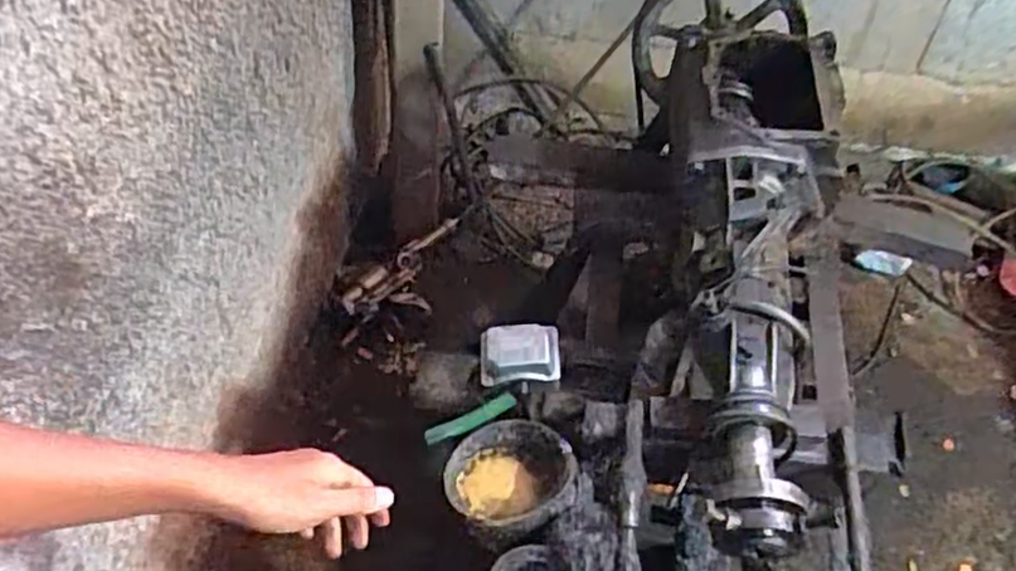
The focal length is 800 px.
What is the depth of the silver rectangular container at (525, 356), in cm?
90.9
